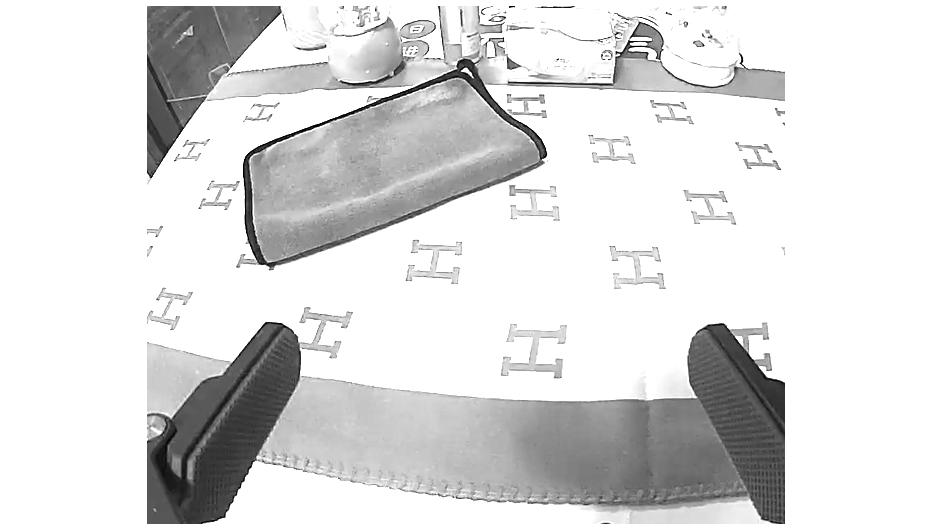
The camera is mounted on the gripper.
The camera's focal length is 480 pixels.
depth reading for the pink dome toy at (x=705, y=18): 19 inches
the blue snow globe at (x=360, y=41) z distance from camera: 21 inches
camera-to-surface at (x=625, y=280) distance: 15 inches
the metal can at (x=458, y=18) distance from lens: 21 inches
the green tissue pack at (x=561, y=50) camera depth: 20 inches
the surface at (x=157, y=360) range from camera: 15 inches
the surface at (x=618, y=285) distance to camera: 15 inches
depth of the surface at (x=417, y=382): 14 inches
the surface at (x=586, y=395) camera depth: 13 inches
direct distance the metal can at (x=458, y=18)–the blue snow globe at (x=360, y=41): 5 inches
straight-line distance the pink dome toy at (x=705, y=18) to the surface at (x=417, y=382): 21 inches
